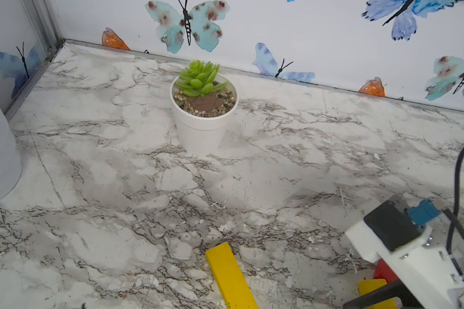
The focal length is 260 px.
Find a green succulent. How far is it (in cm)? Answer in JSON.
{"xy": [195, 81], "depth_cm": 31.9}
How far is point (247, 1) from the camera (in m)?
0.450
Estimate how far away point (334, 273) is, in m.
0.329
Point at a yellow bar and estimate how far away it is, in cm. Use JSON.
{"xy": [241, 306], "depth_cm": 28.5}
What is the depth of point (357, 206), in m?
0.384
